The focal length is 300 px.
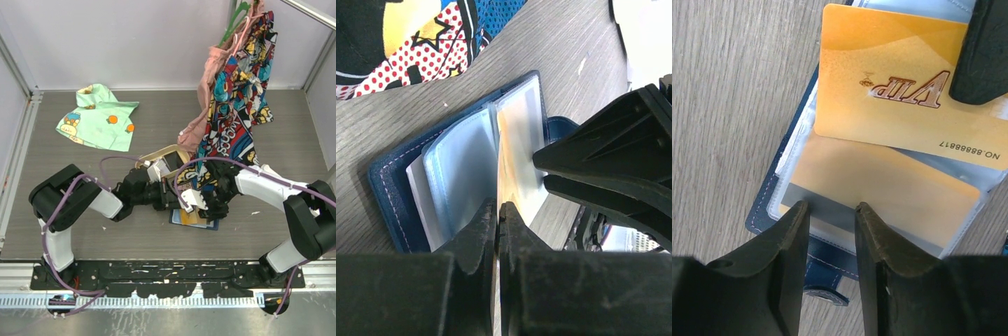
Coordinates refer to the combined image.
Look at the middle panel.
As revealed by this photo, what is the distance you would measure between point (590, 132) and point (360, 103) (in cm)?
13.9

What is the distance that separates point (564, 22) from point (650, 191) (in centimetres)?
18.7

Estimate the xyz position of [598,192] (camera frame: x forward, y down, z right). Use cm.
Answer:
(20.2, 1.7, 6.3)

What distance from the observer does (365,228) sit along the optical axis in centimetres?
11.1

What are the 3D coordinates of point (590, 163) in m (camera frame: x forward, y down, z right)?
(0.181, -0.003, 0.052)

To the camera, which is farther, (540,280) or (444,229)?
(444,229)

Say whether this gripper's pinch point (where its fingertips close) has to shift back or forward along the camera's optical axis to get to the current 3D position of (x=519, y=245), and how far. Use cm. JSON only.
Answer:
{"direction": "back", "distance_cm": 6.2}

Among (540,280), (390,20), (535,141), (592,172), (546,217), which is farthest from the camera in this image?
(546,217)

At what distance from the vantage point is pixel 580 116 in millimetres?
334

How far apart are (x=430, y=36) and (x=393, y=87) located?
0.99 inches

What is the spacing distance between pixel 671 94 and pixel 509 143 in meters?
0.095

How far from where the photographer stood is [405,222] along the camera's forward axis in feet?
0.382

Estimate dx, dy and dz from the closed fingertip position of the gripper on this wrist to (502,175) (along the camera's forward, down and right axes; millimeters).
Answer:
(20, -14, 3)

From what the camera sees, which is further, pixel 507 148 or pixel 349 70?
pixel 507 148

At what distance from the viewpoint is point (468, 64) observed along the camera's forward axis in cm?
14.2

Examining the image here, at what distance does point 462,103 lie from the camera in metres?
0.154

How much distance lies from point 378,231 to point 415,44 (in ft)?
0.243

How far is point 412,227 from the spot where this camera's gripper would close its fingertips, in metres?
0.045

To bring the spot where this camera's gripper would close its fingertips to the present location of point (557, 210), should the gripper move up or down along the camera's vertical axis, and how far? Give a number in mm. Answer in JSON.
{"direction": "down", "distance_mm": 23}

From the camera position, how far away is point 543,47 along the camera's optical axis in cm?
23.4

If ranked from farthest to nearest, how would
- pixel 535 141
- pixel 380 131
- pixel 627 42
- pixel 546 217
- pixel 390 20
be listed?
pixel 627 42 > pixel 546 217 > pixel 535 141 > pixel 380 131 > pixel 390 20

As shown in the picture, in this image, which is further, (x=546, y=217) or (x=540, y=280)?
(x=546, y=217)

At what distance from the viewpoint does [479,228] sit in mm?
102

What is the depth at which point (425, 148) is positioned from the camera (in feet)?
0.385

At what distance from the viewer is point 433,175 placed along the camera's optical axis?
116 millimetres

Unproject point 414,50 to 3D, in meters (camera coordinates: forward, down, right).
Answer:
(0.118, -0.046, -0.035)

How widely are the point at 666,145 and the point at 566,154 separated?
5.7cm
